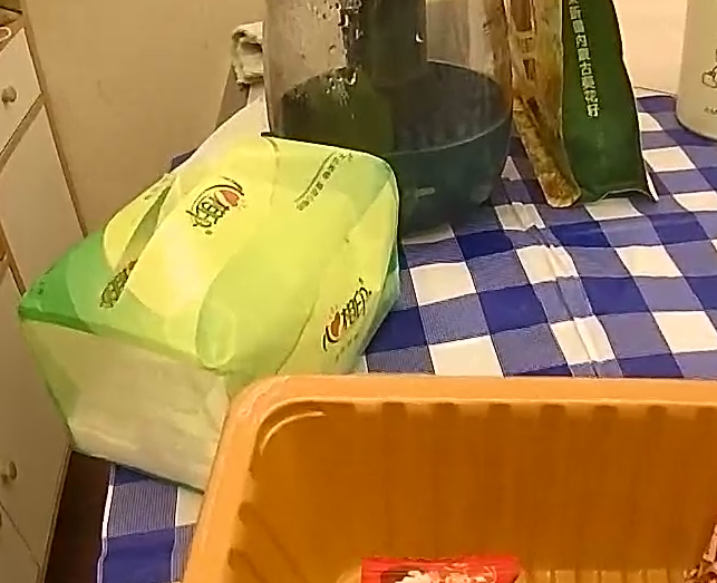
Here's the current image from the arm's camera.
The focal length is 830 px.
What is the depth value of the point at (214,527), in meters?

0.219 m

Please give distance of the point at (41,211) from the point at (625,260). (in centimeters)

101.2 cm

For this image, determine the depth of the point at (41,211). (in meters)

1.202 m

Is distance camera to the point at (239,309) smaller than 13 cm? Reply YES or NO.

NO

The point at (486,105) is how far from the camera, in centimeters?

41.3 cm

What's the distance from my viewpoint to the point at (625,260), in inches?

15.9 in

